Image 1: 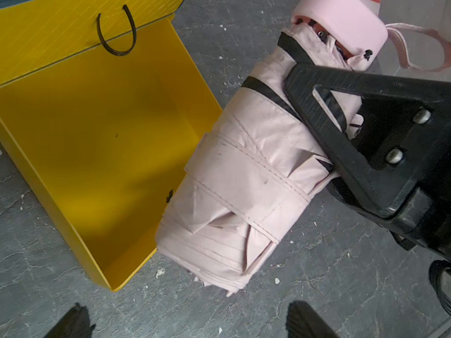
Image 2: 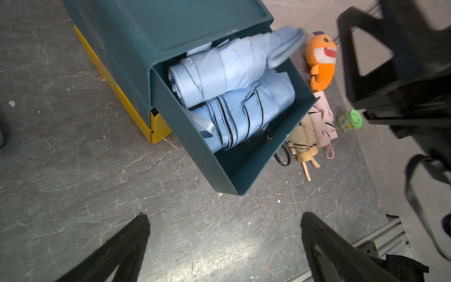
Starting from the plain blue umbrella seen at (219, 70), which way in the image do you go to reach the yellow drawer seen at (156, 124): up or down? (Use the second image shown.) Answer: down
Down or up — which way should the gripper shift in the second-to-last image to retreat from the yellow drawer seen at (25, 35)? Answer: down
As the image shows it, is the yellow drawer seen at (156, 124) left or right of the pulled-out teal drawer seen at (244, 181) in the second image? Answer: left
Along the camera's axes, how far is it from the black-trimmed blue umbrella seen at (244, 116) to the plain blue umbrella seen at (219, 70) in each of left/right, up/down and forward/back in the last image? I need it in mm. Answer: left 28, up 43 and back 21
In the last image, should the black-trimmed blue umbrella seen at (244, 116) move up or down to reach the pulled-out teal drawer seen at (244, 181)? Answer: down
